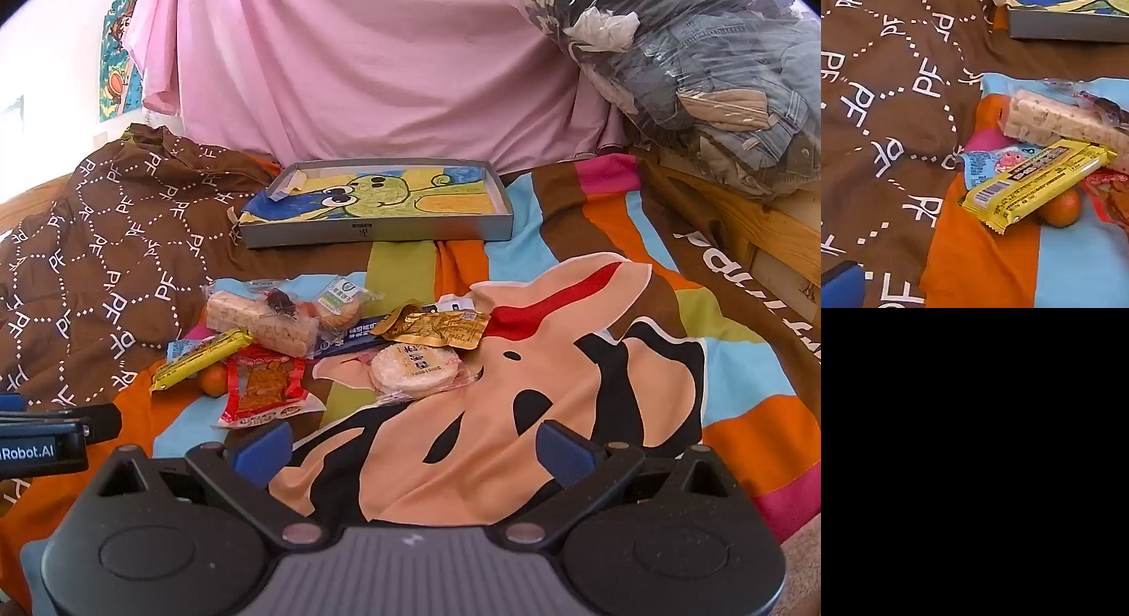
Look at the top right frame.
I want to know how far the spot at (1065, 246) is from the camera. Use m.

The camera is 0.272 meters from the spot at (1065, 246).

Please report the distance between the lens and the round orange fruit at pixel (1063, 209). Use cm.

The camera is 28.8 centimeters from the round orange fruit at pixel (1063, 209).

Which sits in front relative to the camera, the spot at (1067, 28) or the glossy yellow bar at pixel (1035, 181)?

The nearer one is the glossy yellow bar at pixel (1035, 181).

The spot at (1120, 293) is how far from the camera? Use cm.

About 23.0 centimeters.

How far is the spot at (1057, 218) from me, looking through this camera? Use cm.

Depth: 28.9 centimeters.

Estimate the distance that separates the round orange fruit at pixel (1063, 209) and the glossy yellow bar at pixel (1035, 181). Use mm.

Estimated: 30 millimeters.

